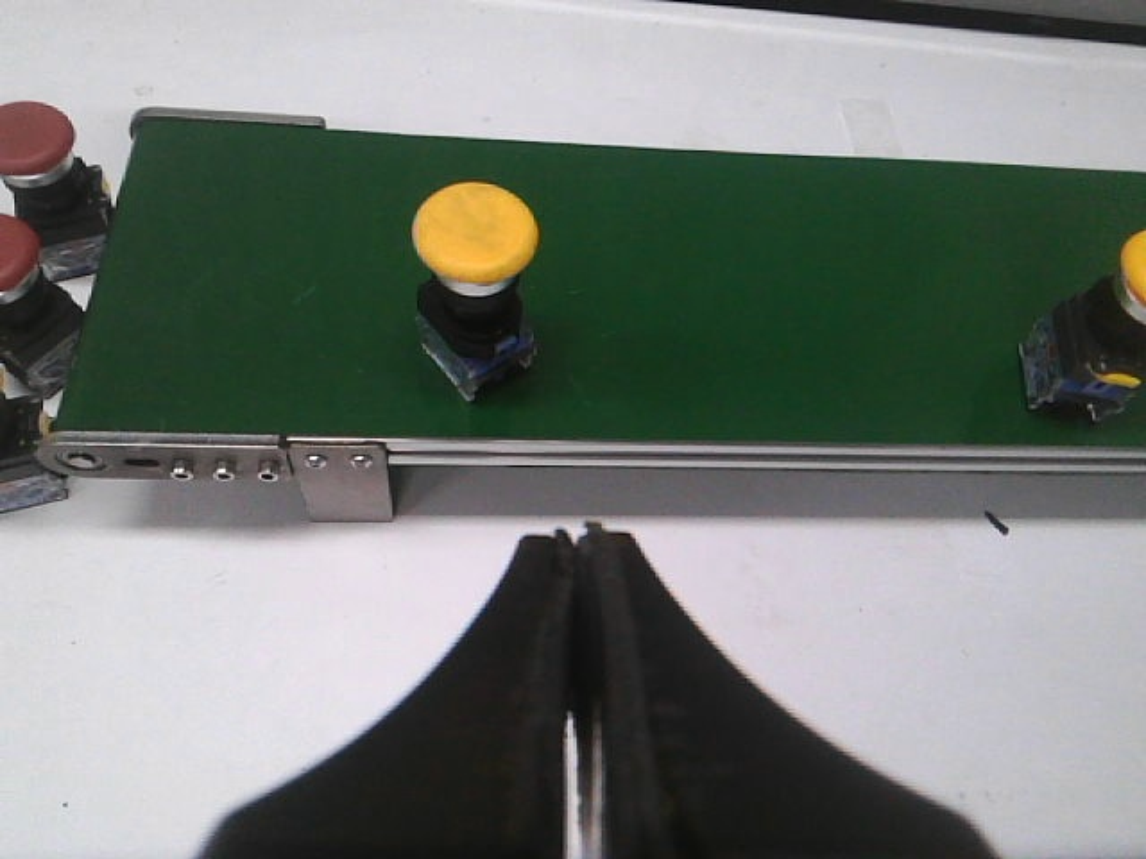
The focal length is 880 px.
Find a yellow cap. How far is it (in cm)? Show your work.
Pixel: (475, 231)
Opposite edges: (414, 222), (538, 243)
Apparent span = √((538 - 414)² + (243 - 222)²) = 126 px
Physical span ≈ 3.8 cm
Depth = focal length · physical span / apparent span = 880 · 3.8 / 126 = 26.5 cm
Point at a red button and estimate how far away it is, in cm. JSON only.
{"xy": [38, 135], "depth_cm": 34.9}
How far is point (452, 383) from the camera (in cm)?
32.2
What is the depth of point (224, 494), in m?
0.363
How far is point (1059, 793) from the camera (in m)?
0.343
